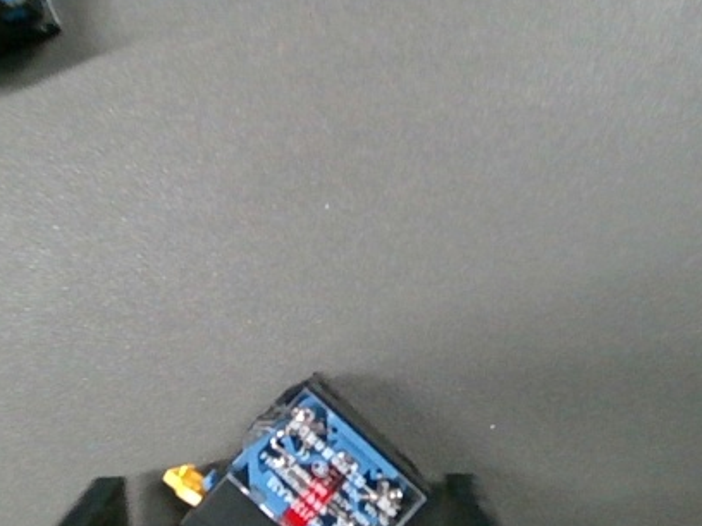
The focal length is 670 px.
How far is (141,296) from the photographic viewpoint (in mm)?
159

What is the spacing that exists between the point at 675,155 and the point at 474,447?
0.274ft

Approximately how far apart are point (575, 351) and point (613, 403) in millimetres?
15

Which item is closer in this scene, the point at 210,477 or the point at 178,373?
the point at 210,477

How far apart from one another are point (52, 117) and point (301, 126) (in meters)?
0.062

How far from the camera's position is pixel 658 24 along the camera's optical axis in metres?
0.160

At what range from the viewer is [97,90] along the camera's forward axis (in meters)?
0.162

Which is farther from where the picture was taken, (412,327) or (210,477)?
(412,327)

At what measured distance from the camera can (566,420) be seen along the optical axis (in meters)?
0.157

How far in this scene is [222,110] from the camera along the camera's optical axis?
6.33 inches

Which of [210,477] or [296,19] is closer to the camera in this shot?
[210,477]

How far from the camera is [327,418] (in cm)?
13.1

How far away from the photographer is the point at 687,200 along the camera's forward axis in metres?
0.158

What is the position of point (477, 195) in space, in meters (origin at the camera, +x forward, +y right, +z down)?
(0.159, 0.030, -0.016)

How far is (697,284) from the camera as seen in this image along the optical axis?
157 millimetres

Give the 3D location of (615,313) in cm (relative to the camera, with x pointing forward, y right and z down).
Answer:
(15.7, 6.2, 1.2)

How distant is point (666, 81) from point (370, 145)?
7.1 centimetres

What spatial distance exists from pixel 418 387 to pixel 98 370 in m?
0.077

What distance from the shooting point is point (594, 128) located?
6.27 inches

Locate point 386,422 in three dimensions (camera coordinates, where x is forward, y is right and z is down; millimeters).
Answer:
(157, 8, 38)

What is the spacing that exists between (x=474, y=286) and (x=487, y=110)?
0.042m
